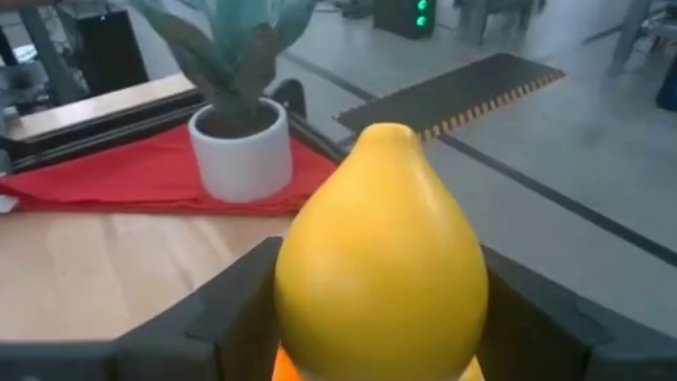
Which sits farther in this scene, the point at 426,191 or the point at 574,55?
the point at 574,55

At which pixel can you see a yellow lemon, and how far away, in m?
(379, 276), 0.074 m

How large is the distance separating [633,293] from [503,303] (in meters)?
1.59

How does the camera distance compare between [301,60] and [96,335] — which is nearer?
[96,335]

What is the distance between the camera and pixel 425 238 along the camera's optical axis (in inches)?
3.03

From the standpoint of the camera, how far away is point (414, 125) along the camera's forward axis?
2215mm

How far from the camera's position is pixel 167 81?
0.67m

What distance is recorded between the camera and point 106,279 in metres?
0.36

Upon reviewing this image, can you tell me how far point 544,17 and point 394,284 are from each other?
13.259 feet

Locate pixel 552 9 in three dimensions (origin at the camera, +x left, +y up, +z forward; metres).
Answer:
(-1.799, 1.519, 3.600)

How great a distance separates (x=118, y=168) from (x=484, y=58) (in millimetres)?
2857

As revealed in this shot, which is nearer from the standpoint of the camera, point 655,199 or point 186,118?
point 186,118

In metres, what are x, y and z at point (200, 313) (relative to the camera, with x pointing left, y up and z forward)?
(0.021, -0.019, 0.065)

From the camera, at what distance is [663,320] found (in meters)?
1.28

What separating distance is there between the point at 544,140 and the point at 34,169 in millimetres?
2087

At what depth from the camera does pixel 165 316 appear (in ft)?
0.21

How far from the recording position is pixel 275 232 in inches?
15.90

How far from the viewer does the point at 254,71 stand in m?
0.37
